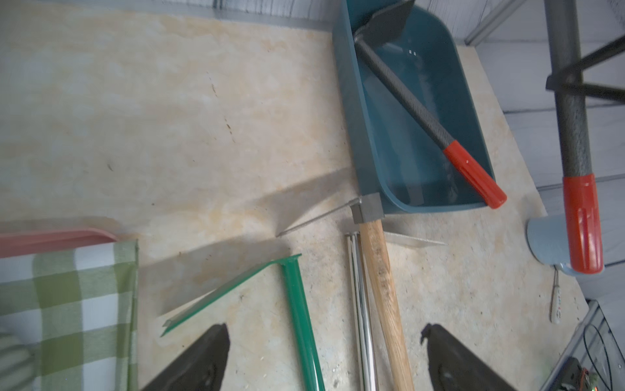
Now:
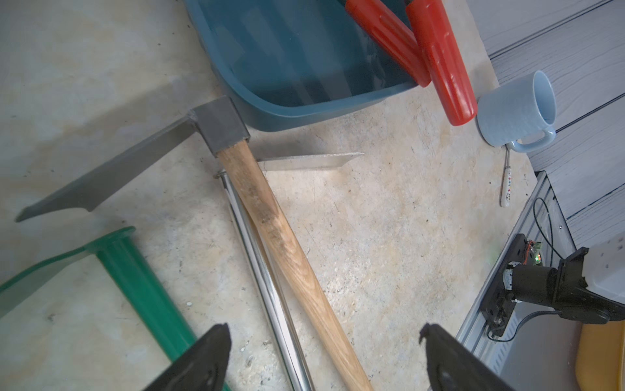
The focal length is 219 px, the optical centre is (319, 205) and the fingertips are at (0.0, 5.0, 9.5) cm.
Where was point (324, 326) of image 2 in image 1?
[402, 371]
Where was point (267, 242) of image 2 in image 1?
[377, 288]
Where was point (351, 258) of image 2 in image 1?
[418, 324]
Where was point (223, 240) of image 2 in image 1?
[337, 279]
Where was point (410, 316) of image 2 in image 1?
out of view
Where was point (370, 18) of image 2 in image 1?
[460, 161]
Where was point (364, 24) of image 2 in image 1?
[455, 163]
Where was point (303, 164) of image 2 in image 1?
[394, 239]
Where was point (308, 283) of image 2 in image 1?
[397, 329]
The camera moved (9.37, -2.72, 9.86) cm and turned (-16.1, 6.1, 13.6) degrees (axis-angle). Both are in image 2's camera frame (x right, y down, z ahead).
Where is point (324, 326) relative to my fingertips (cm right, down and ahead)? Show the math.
In image 1: (402, 371)
Lens distortion: small
Corrected for the turn = (402, 371) rotated by (16.1, -6.1, -13.6) degrees = (391, 269)
Parallax in x = 391 − 324 = 67 px
Pixels from centre = 391 − 319 = 72 px
Depth = (focal length × move right − pixels from centre × move ahead) / parallax = (219 × 9.37 − 72 × 9.86) / 67 = (2052.03 − 709.92) / 67 = 1342.11 / 67 = 20.0 cm
Right of the camera ≈ 0.5 cm
Down from the camera ≈ 10.3 cm
Offset = (right, down, depth) − fingertips = (0.5, 10.3, 20.0) − (0.0, 5.0, 9.5) = (0.5, 5.3, 10.5) cm
Would the fingertips close on that exact spot? no
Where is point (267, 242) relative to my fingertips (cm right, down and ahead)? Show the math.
In image 1: (377, 288)
Lens distortion: small
Corrected for the turn = (377, 288) rotated by (16.1, -6.1, -13.6) degrees = (360, 210)
Parallax in x = 360 − 267 = 93 px
Pixels from centre = 360 − 319 = 41 px
Depth = (focal length × move right − pixels from centre × move ahead) / parallax = (219 × 9.37 − 41 × 9.86) / 93 = (2052.03 − 404.26) / 93 = 1647.77 / 93 = 17.7 cm
Right of the camera ≈ -4.2 cm
Down from the camera ≈ 2.8 cm
Offset = (right, down, depth) − fingertips = (-4.2, 2.8, 17.7) − (0.0, 5.0, 9.5) = (-4.2, -2.2, 8.2) cm
Would the fingertips close on that exact spot? no
